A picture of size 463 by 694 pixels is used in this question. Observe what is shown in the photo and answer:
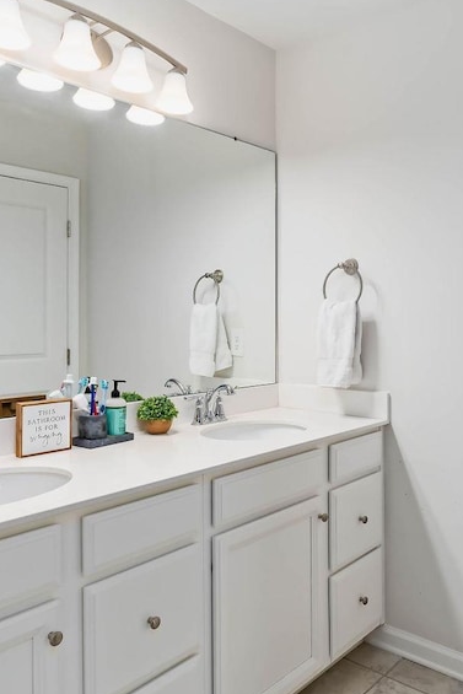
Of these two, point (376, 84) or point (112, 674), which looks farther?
point (376, 84)

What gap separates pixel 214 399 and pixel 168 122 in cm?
100

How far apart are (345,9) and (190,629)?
6.86ft

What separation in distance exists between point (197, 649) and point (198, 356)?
1027 millimetres

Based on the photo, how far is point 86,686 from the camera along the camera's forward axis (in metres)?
1.29

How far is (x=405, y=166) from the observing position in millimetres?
2063

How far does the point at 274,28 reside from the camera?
90.1 inches

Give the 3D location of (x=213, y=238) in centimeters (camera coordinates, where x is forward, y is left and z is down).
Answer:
(230, 6, -42)

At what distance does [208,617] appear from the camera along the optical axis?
1.54 metres

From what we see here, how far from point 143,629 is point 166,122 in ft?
5.23

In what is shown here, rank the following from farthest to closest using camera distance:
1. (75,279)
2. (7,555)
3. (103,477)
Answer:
(75,279)
(103,477)
(7,555)

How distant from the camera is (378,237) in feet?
7.05

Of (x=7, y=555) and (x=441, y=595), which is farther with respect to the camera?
(x=441, y=595)

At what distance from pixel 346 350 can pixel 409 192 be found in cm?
61

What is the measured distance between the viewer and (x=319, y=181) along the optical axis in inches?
92.2

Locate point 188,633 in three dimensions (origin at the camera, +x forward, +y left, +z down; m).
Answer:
(1.49, 0.10, 0.70)

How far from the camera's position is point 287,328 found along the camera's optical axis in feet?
8.12

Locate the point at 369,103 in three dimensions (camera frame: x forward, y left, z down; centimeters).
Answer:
(218, -52, -91)

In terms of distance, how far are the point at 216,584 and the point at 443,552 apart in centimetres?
91

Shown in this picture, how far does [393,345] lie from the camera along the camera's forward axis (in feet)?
6.97

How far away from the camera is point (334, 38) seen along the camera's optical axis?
2.28 m

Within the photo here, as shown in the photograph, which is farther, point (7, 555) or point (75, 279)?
point (75, 279)

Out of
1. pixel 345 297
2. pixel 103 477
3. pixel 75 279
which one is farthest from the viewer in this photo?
pixel 345 297
